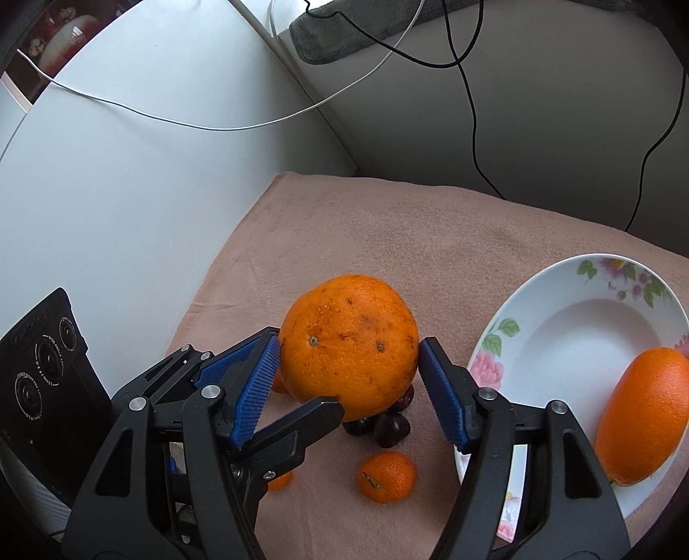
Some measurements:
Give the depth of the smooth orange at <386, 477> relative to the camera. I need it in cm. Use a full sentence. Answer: The smooth orange at <386, 477> has a depth from the camera of 11.9 centimeters.
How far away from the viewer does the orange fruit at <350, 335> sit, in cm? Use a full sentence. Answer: Seen from the camera, the orange fruit at <350, 335> lies at a depth of 10.6 centimeters.
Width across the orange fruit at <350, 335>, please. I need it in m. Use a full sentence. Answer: The real-world width of the orange fruit at <350, 335> is close to 0.062 meters.
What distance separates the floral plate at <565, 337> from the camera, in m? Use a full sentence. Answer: Measured from the camera, the floral plate at <565, 337> is 0.120 meters away.
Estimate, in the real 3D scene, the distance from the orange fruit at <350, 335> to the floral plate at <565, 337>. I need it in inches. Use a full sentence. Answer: distance from the orange fruit at <350, 335> to the floral plate at <565, 337> is roughly 5.4 inches
